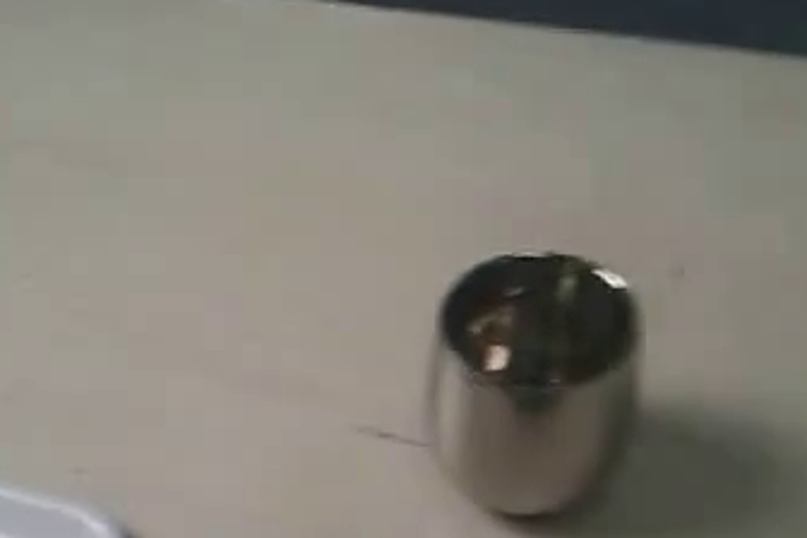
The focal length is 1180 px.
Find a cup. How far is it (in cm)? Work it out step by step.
Pixel: (536, 359)
Edges: (525, 516), (541, 252)
Apparent size = √((541 − 525)² + (516 − 252)²) = 264 px
Real size ≈ 9.2 cm
Depth = focal length × real size / apparent size = 1180 × 9.2 / 264 = 41.1 cm
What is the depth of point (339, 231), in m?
0.546
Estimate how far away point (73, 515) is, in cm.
43.1
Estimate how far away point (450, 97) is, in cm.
61.6
